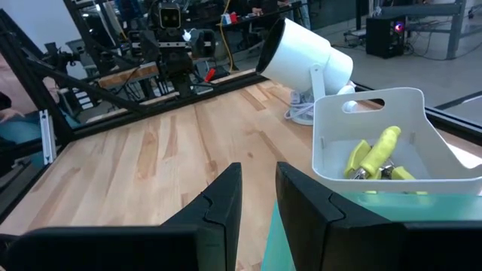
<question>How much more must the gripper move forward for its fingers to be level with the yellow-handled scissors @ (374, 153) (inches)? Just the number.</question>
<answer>6.6</answer>
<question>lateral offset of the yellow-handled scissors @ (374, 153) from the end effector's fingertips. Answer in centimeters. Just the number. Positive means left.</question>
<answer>-14.9</answer>
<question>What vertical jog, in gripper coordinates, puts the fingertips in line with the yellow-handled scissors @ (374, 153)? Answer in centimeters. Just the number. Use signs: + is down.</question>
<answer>6.7</answer>
